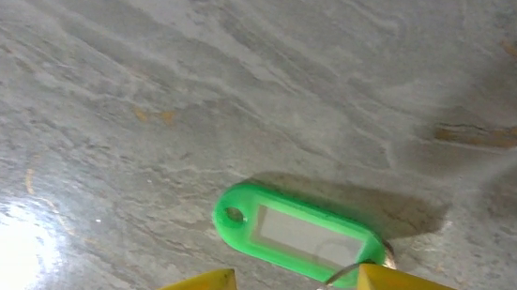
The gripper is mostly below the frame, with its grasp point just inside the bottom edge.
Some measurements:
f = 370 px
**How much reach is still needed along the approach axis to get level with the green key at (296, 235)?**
Around 1.3 centimeters forward.

